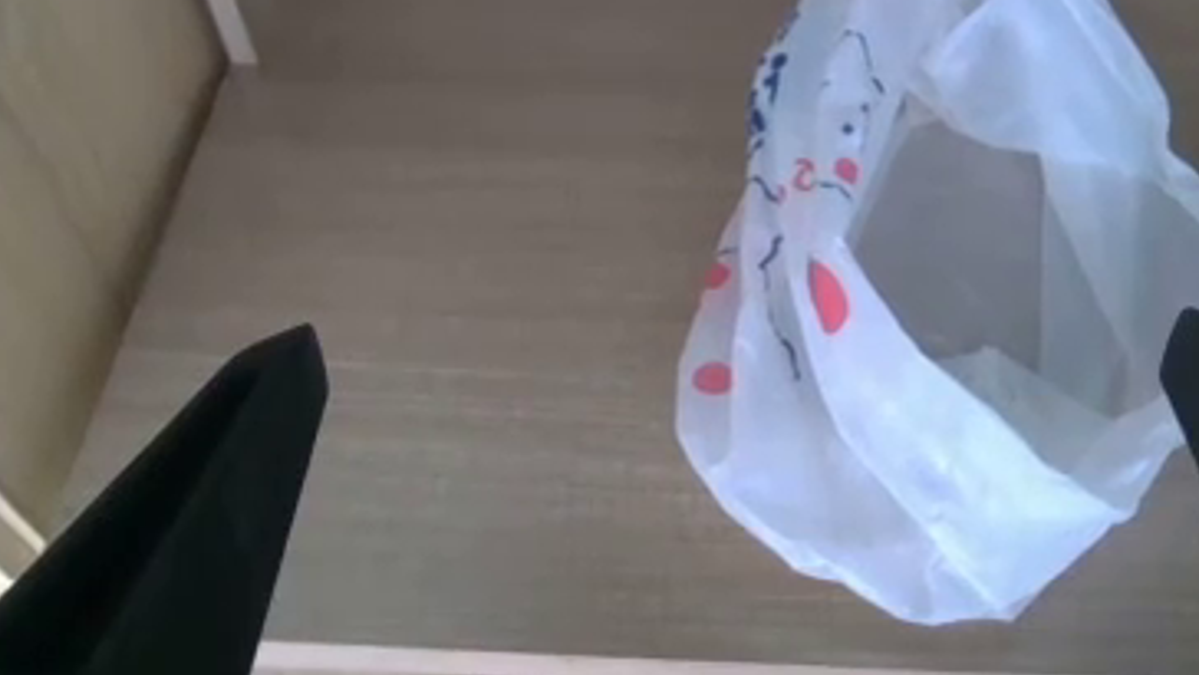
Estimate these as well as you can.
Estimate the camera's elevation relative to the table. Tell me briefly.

The lens's height over the table is 39.7 centimetres.

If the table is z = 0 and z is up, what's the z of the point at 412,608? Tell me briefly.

Relative to the table, the height of the point at 412,608 is 0.0 centimetres.

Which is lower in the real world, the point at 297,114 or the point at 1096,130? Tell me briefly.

Of the point at 297,114 and the point at 1096,130, the point at 297,114 is lower.

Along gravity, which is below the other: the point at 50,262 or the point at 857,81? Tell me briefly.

The one that's lower is the point at 50,262.

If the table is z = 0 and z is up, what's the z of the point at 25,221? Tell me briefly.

Measured up from the table, the point at 25,221 is at 6.3 centimetres.

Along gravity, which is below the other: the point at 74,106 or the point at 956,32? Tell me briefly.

Of the point at 74,106 and the point at 956,32, the point at 956,32 is lower.

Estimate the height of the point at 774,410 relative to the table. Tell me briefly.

Measured up from the table, the point at 774,410 is at 5.0 centimetres.

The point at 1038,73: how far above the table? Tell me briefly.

Measured up from the table, the point at 1038,73 is at 4.7 centimetres.

